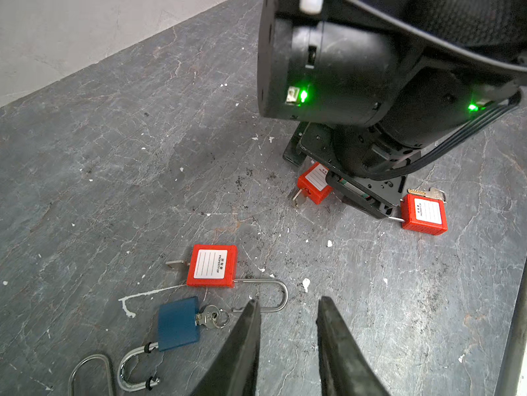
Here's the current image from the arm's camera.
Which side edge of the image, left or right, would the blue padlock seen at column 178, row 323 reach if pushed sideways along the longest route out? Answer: right
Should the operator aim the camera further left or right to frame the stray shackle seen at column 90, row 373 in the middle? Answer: left
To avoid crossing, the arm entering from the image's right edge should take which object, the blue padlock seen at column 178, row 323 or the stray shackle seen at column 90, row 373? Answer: the blue padlock
